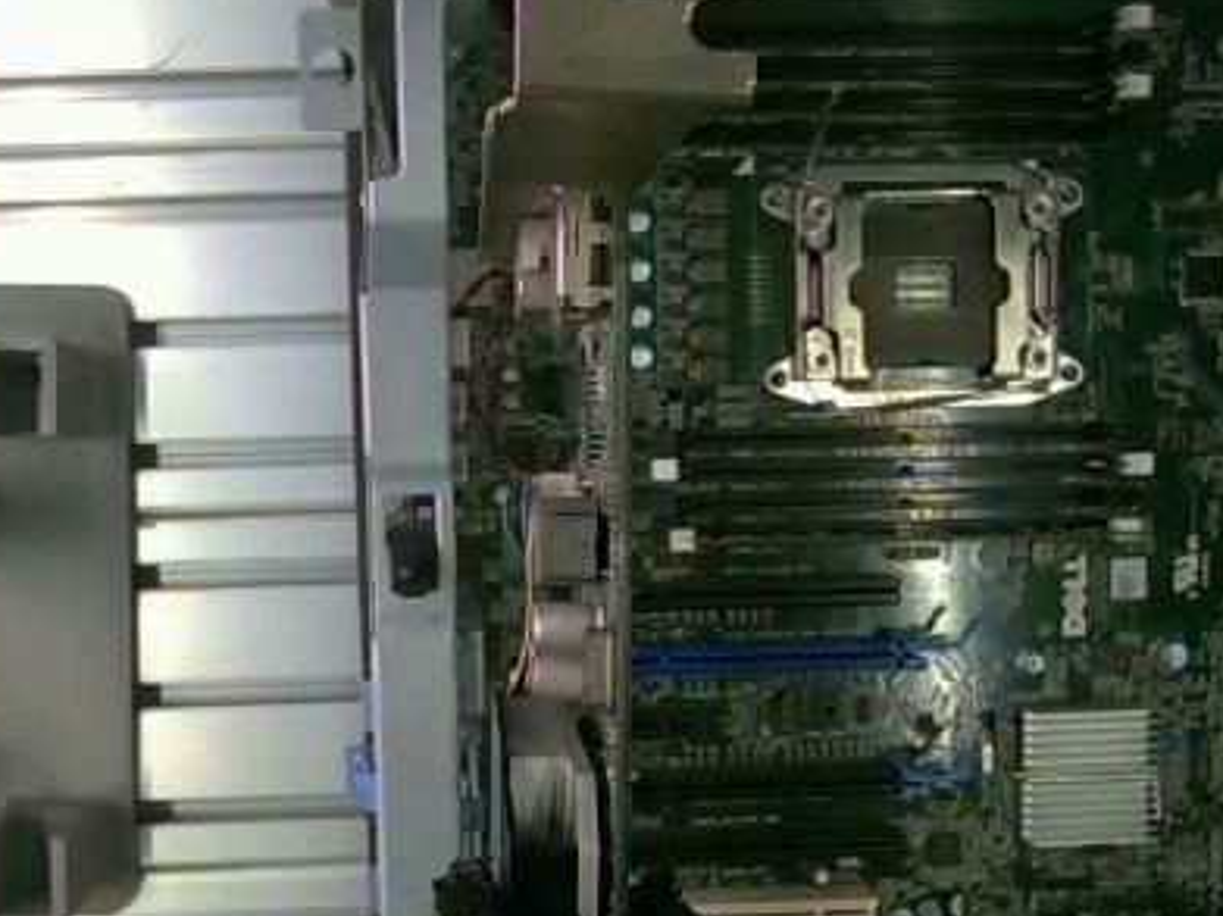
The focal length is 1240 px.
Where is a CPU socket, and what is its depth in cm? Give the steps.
Pixel: (927, 264)
Edge pixels: (800, 289), (1057, 284)
Size in the image = sqrt((1057 - 800)^2 + (289 - 284)^2) = 257 px
True size ≈ 8.1 cm
Depth = focal length * true size / size in the image = 1240 * 8.1 / 257 = 39.1 cm
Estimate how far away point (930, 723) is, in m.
0.396
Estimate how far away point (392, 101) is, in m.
0.249
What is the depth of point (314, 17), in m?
0.249
